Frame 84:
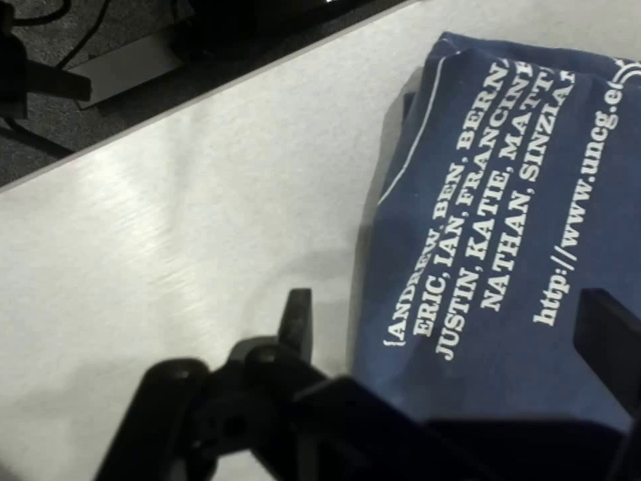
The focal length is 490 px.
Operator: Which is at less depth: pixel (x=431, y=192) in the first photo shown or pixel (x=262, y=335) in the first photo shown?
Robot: pixel (x=431, y=192) in the first photo shown
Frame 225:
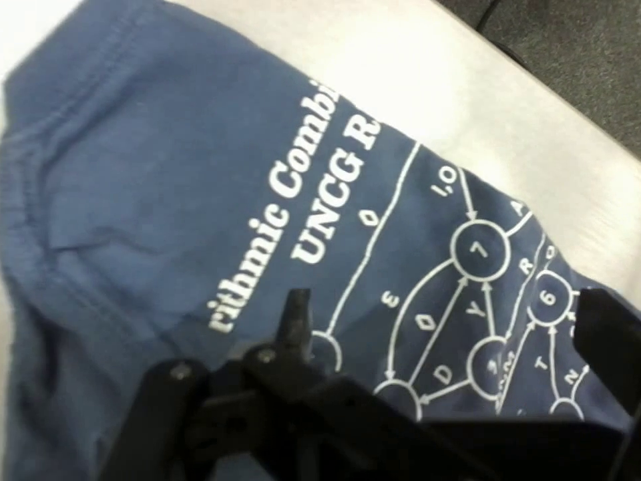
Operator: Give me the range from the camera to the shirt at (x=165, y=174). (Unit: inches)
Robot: 7.5 inches
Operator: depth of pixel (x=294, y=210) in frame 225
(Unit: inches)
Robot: 7.9 inches
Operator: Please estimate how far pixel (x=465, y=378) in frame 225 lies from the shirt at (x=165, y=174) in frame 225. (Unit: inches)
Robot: 5.9 inches
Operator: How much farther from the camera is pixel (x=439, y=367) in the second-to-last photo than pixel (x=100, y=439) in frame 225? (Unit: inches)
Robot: 2.8 inches
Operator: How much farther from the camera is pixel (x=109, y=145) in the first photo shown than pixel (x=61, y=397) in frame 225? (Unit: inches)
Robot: 2.5 inches
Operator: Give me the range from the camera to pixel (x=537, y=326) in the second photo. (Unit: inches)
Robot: 9.4 inches
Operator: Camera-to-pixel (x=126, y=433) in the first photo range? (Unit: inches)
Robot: 3.6 inches
